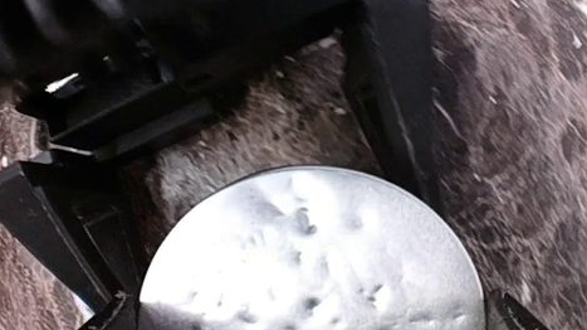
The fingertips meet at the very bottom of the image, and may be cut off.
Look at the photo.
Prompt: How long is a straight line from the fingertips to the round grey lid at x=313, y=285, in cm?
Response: Roughly 1.4 cm

